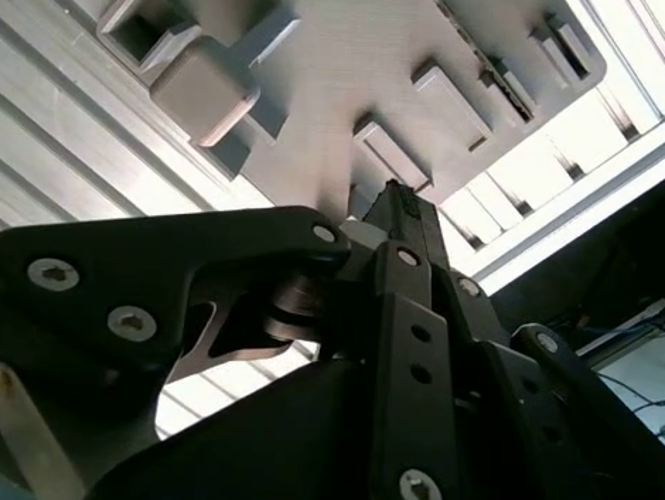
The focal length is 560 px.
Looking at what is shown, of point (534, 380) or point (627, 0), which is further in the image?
point (627, 0)

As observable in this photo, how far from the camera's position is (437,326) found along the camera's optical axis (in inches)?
3.98

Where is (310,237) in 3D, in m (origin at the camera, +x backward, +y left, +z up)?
(-0.114, 0.004, 0.003)

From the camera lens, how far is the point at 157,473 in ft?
0.205

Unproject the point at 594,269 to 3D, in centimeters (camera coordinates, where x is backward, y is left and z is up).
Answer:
(-129.9, -62.5, -4.7)

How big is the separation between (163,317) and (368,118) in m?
0.275

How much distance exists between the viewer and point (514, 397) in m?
0.089

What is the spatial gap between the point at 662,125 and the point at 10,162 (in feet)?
1.369

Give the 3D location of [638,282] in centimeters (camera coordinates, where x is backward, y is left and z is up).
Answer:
(-126.2, -71.4, -7.6)

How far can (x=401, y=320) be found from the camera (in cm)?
9.6

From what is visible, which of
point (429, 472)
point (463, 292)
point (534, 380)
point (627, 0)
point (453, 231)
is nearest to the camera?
point (429, 472)

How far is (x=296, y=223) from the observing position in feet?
0.384

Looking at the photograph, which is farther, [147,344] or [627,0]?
[627,0]

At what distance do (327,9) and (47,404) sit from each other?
0.282 m

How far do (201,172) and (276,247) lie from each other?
0.917 feet

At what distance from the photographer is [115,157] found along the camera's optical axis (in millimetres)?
371

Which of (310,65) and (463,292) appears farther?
(310,65)

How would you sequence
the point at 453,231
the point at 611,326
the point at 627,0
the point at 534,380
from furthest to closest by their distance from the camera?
the point at 611,326 → the point at 453,231 → the point at 627,0 → the point at 534,380

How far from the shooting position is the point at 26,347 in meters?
0.075

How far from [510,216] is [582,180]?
51 mm

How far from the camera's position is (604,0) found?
29.9 centimetres

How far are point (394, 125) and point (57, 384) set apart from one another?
28.9 centimetres

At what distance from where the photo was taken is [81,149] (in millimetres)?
369
